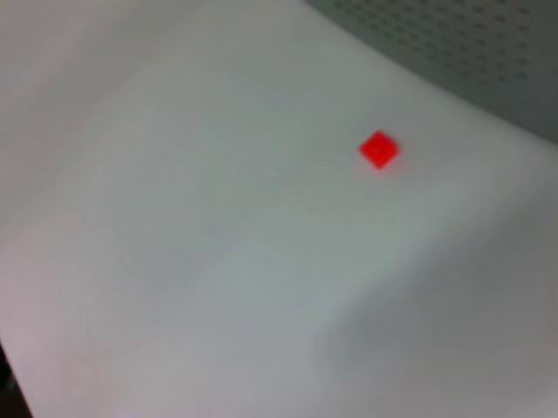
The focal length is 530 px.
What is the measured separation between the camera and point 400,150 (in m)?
0.306

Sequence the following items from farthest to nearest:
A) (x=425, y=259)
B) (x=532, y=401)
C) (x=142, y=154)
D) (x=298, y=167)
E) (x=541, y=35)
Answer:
(x=142, y=154)
(x=298, y=167)
(x=425, y=259)
(x=532, y=401)
(x=541, y=35)

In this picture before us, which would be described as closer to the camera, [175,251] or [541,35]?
[541,35]

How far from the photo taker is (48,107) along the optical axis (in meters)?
0.445

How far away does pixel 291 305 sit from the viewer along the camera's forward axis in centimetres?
29.7

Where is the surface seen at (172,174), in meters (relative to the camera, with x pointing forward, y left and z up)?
(0.366, 0.078, 0.026)

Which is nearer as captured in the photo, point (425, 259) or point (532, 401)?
point (532, 401)

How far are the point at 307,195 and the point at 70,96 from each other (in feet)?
0.791

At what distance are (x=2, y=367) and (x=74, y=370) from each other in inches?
43.40

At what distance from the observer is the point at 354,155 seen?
1.037 ft

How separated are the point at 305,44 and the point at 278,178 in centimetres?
10.0

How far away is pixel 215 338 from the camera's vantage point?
30.8cm

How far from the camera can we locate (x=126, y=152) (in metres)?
0.391

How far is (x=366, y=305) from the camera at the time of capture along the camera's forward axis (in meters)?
0.281

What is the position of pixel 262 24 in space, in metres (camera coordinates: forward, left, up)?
(0.384, 0.016, 0.135)

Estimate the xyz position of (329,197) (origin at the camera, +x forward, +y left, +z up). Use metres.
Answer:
(0.313, -0.026, 0.009)

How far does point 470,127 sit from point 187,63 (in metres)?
0.216

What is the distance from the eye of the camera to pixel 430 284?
0.272 metres

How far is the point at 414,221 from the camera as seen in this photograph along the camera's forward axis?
287 millimetres

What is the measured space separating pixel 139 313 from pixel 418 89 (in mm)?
220

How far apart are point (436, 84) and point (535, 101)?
69mm

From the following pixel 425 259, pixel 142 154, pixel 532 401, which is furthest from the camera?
pixel 142 154

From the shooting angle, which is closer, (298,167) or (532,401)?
(532,401)
